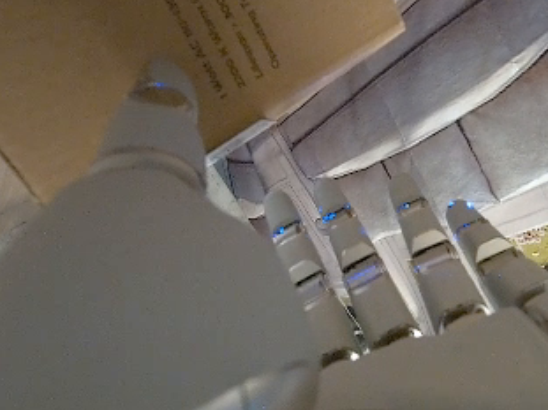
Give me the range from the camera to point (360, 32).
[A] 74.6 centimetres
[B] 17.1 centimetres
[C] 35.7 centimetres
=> B
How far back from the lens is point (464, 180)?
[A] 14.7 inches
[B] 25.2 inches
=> B
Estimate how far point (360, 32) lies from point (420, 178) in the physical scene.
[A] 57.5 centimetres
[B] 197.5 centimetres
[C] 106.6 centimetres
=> A
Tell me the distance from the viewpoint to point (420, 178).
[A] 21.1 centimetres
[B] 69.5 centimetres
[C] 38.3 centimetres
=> B
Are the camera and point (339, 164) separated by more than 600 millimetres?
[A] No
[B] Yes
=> B
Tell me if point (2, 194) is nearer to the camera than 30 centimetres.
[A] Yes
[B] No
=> B
